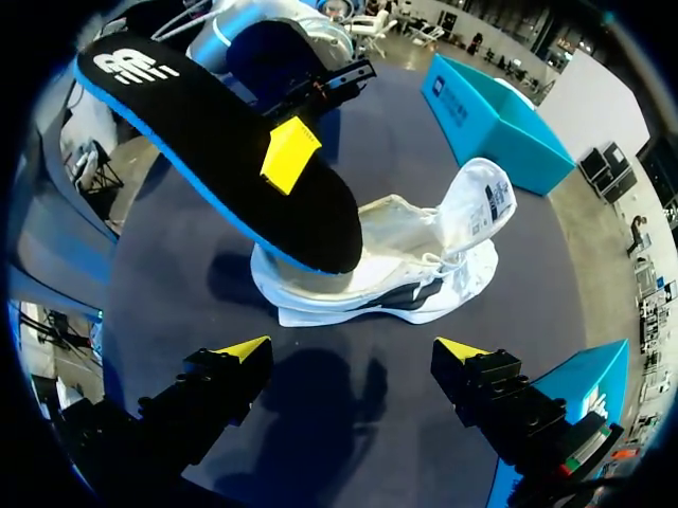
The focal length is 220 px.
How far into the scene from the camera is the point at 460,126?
0.36m

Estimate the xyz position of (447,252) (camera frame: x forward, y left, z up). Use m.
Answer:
(0.177, -0.079, 0.007)

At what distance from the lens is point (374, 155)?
35.4 centimetres

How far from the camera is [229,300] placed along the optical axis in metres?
0.23

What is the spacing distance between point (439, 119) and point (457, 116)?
0.284 feet

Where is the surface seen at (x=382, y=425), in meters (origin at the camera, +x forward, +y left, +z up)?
(0.204, -0.034, -0.191)

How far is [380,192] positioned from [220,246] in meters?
0.24

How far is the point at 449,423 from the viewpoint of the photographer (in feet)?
0.69

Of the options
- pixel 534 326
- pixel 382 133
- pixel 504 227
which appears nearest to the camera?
pixel 534 326

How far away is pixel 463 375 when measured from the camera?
0.236 ft

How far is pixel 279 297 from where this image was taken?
17.1 centimetres

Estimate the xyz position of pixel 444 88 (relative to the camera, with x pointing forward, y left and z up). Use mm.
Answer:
(384, -217, 412)

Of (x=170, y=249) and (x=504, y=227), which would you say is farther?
(x=504, y=227)

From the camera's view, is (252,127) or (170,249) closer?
(252,127)

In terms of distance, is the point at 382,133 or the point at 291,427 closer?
the point at 291,427

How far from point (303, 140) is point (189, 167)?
0.07 meters

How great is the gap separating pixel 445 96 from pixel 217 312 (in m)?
0.61

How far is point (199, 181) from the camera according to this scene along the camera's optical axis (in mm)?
63

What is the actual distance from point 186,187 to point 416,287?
0.38 meters

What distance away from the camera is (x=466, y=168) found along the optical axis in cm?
15.9

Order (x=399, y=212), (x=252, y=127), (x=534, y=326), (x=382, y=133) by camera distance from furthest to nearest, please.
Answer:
(x=382, y=133)
(x=534, y=326)
(x=399, y=212)
(x=252, y=127)

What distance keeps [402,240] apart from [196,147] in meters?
0.17

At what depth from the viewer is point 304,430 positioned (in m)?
0.19
